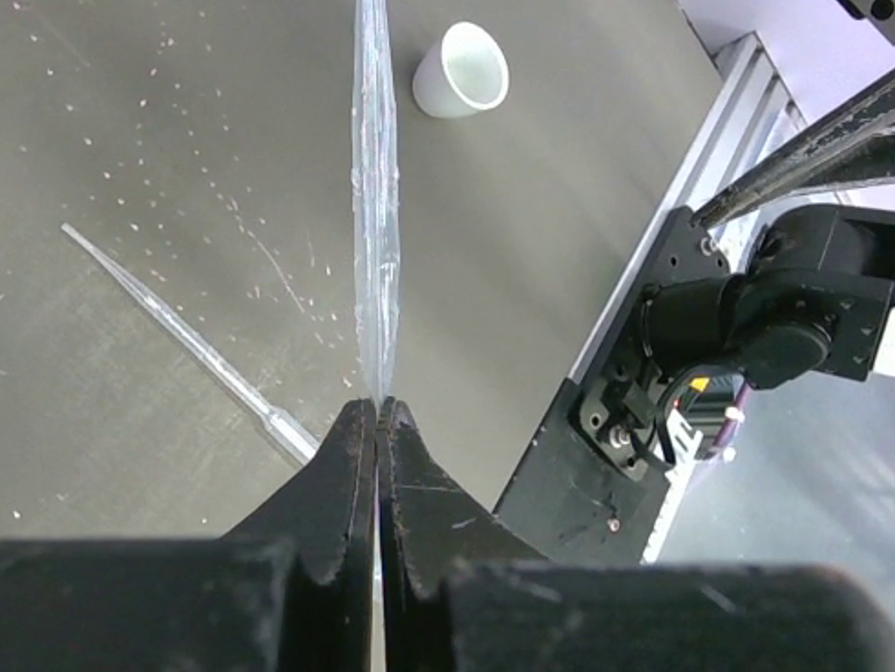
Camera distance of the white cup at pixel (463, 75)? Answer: 37.8 centimeters or so.
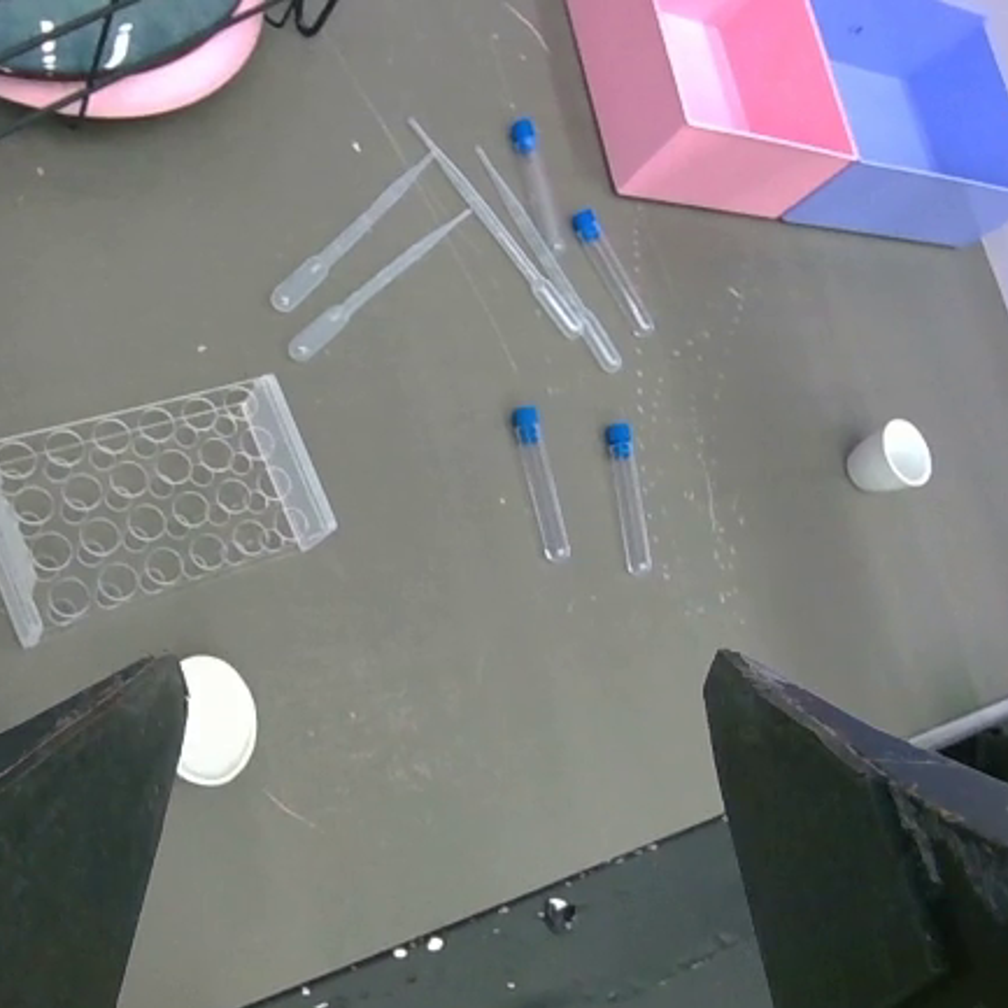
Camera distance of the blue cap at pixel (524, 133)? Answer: 54.7 centimeters or so.
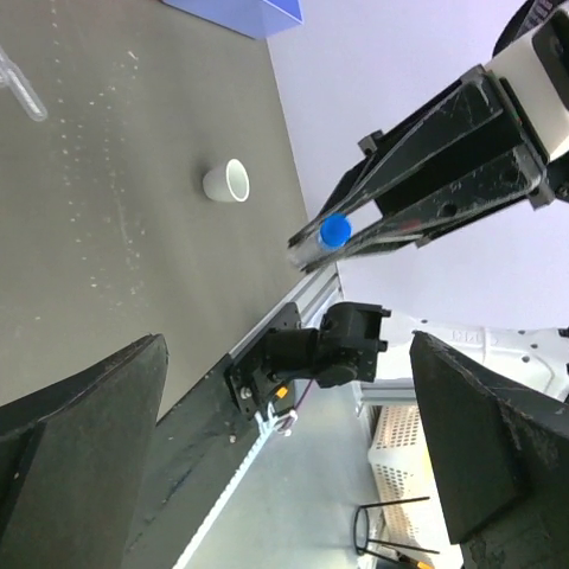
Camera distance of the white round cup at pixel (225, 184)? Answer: 48.3 centimeters or so.
